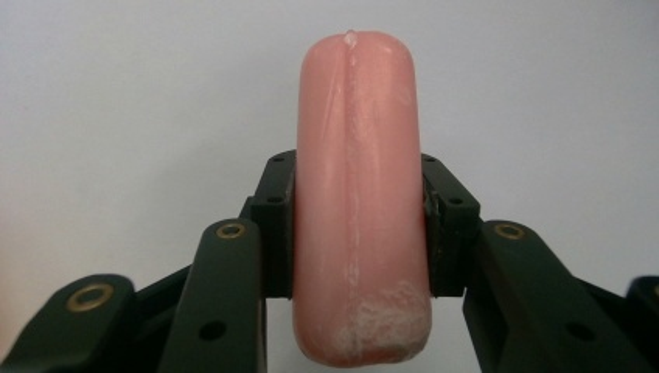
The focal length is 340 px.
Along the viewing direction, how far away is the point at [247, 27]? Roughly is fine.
Somewhere near 9 inches.
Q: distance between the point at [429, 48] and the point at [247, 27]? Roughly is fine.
About 5 inches.
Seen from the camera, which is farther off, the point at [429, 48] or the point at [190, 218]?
Probably the point at [429, 48].
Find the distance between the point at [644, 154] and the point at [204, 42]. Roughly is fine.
I'd say 11 inches.
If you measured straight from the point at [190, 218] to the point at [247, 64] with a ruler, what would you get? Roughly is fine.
roughly 4 inches
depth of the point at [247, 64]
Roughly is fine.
8 inches, roughly.
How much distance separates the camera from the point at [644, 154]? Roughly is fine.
Roughly 8 inches from the viewpoint.
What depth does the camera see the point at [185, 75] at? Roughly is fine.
Around 8 inches.
